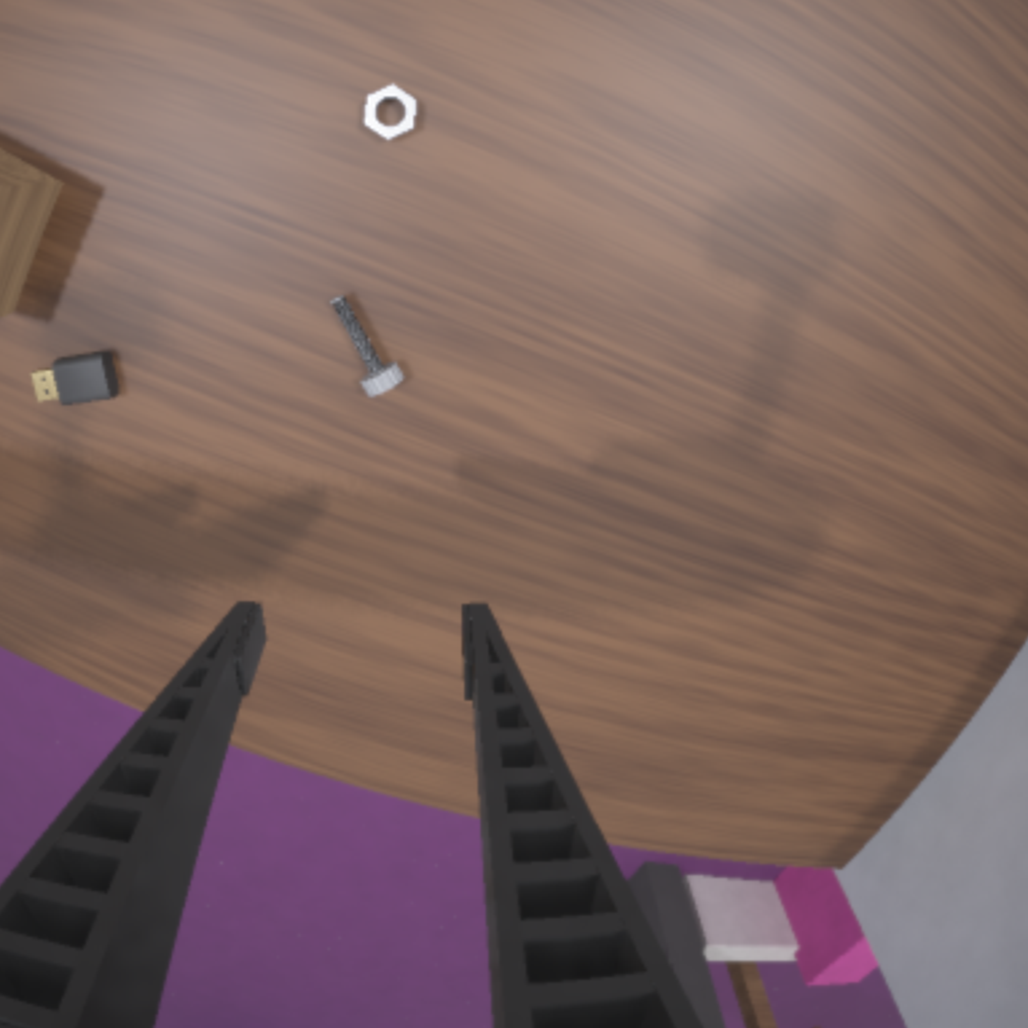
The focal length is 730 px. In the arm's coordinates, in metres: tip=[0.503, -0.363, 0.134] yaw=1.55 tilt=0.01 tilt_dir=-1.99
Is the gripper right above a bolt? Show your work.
Bolt: pixel (369, 352)
Where the gripper would land: (396, 431)
Gap right in the picture ≈ -0.009 m
Gap up in the picture ≈ 0.033 m
Picture right, in the arm's axes = (cos(yaw), sin(yaw)) = (cos(1.55), sin(1.55)) = (0.021, 1.000)
Picture up, in the arm's axes = (-sin(yaw), cos(yaw)) = (-1.000, 0.021)
Move = gap right × picture right + gap up × picture up = -0.009 × (0.021, 1.000) + 0.033 × (-1.000, 0.021) = (-0.033, -0.008) m
New position = tip + move = (0.503, -0.363) + (-0.033, -0.008) = (0.470, -0.371) m
Length of the move = √((-0.033)² + (-0.008)²) = 0.034 m
Lined up (within 0.02 m)? 0.034 ≥ 0.02, so no
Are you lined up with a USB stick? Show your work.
USB stick: pixel (79, 379)
Where the gripper would land: (396, 431)
Gap right in the picture ≈ -0.123 m
Gap up in the picture ≈ 0.024 m
Picture right, in the arm's axes = (cos(yaw), sin(yaw)) = (cos(1.55), sin(1.55)) = (0.021, 1.000)
Picture up, in the arm's axes = (-sin(yaw), cos(yaw)) = (-1.000, 0.021)
Move = gap right × picture right + gap up × picture up = -0.123 × (0.021, 1.000) + 0.024 × (-1.000, 0.021) = (-0.027, -0.122) m
New position = tip + move = (0.503, -0.363) + (-0.027, -0.122) = (0.476, -0.485) m
Length of the move = √((-0.027)² + (-0.122)²) = 0.125 m
Lined up (within 0.02 m)? 0.125 ≥ 0.02, so no
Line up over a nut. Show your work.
Nut: pixel (390, 95)
Where the gripper would land: (396, 431)
Gap right in the picture ≈ -0.001 m
Gap up in the picture ≈ 0.122 m
Picture right, in the arm's axes = (cos(yaw), sin(yaw)) = (cos(1.55), sin(1.55)) = (0.021, 1.000)
Picture up, in the arm's axes = (-sin(yaw), cos(yaw)) = (-1.000, 0.021)
Move = gap right × picture right + gap up × picture up = -0.001 × (0.021, 1.000) + 0.122 × (-1.000, 0.021) = (-0.122, 0.002) m
New position = tip + move = (0.503, -0.363) + (-0.122, 0.002) = (0.381, -0.361) m
Length of the move = √((-0.122)² + 0.002²) = 0.122 m
Lined up to begin with (within 0.02 m)? 0.122 ≥ 0.02, so no
